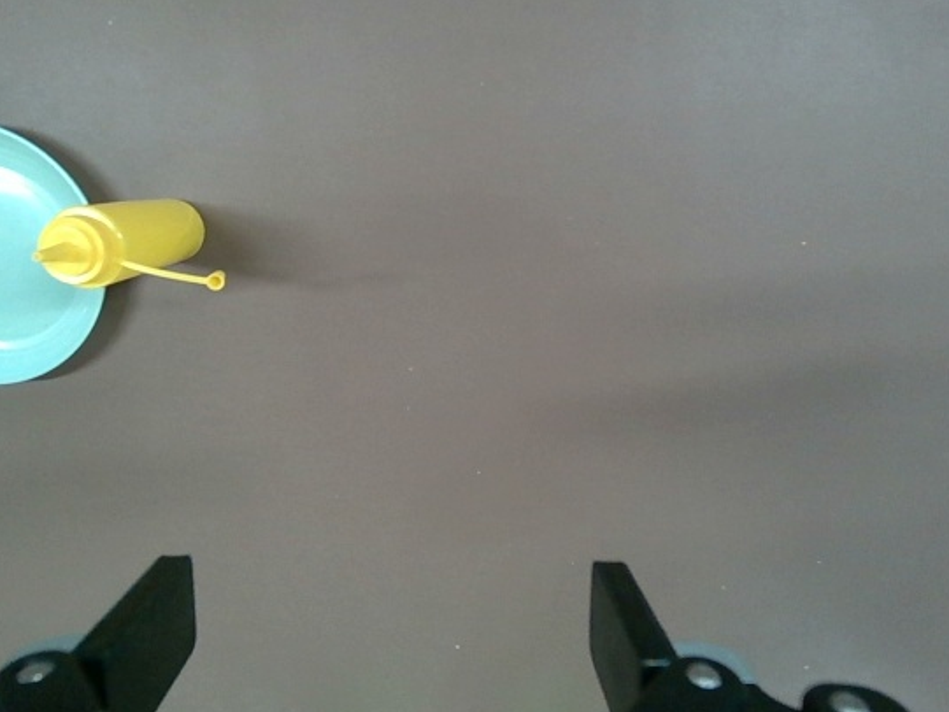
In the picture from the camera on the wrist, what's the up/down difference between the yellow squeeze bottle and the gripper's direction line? It's 8.6cm up.
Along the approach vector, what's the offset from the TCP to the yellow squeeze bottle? Roughly 23.9cm ahead of the tips.
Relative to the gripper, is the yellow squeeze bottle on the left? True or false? True.
